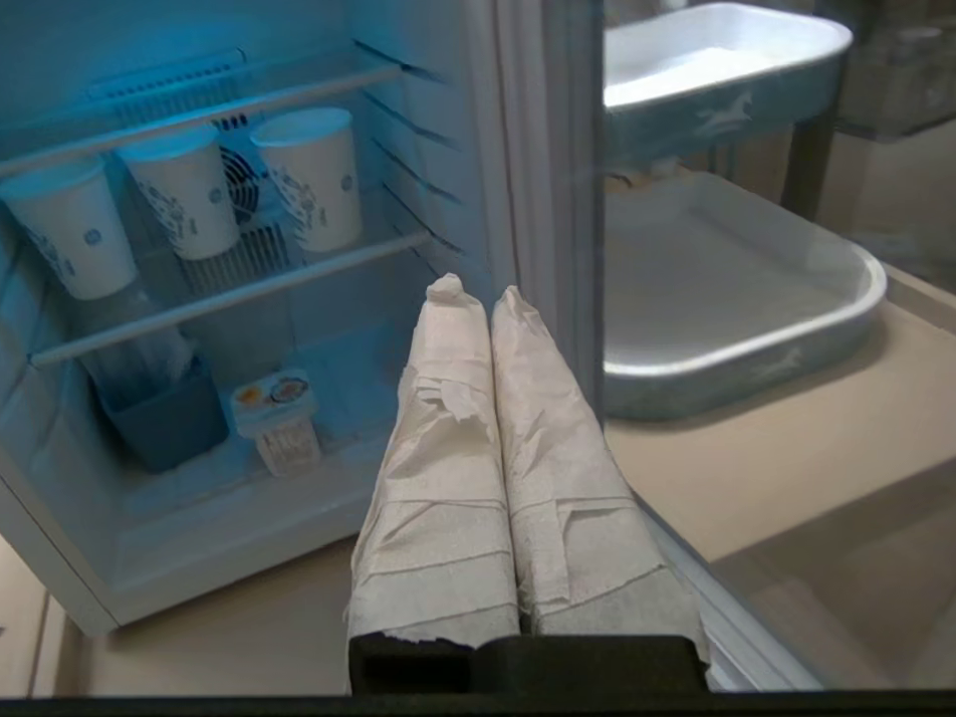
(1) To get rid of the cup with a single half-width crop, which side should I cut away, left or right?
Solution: left
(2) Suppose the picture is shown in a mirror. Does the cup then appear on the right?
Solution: yes
